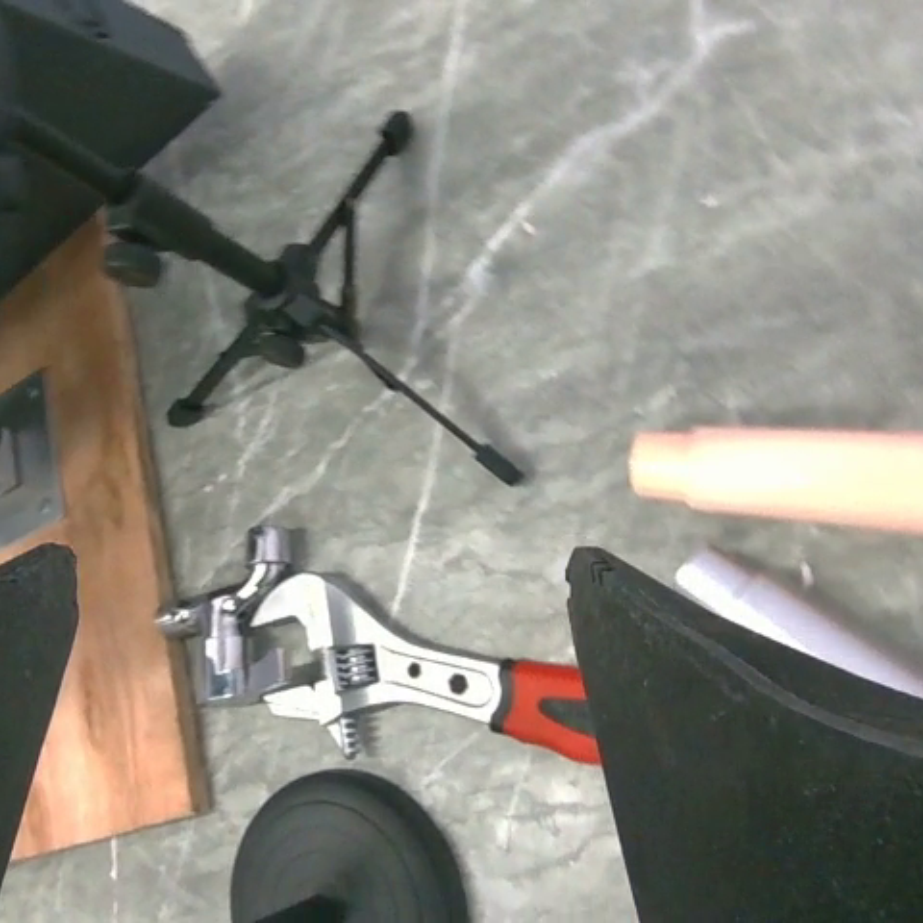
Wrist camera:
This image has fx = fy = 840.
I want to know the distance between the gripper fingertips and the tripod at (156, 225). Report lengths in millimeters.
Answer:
181 millimeters
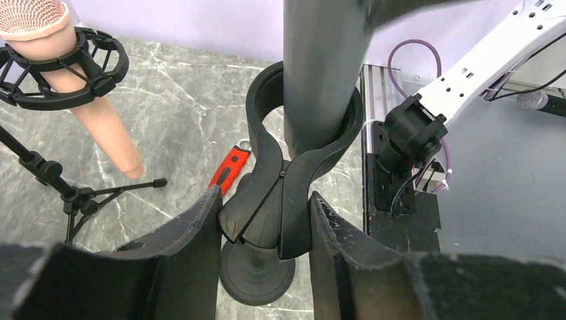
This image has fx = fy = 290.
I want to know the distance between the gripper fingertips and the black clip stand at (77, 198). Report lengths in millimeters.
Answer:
355 millimeters
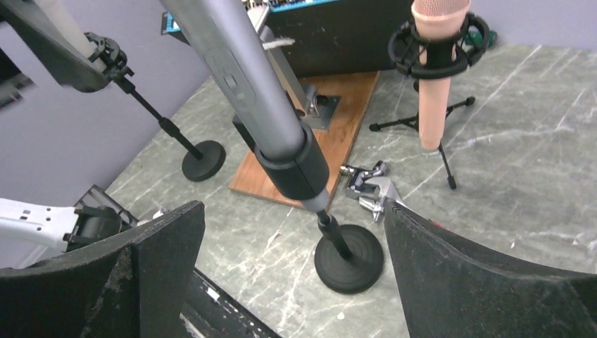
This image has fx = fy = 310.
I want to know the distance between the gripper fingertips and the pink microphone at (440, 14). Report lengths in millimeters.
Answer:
231 millimeters
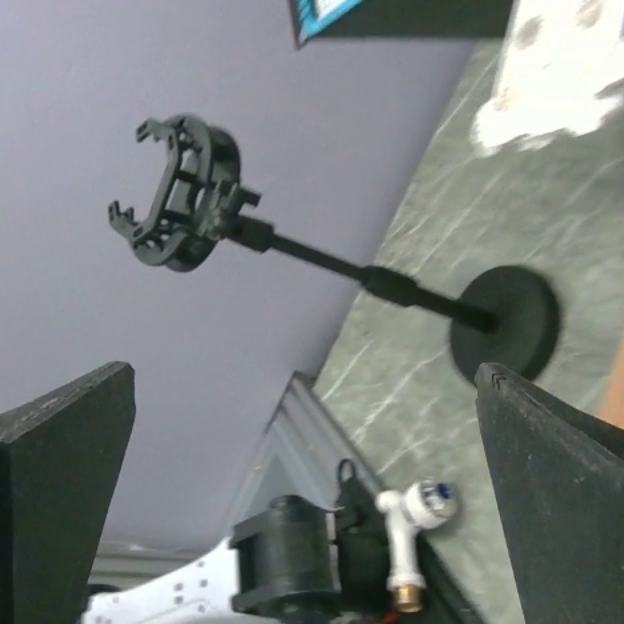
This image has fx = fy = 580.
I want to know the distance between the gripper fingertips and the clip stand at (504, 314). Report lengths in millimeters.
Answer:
361 millimeters
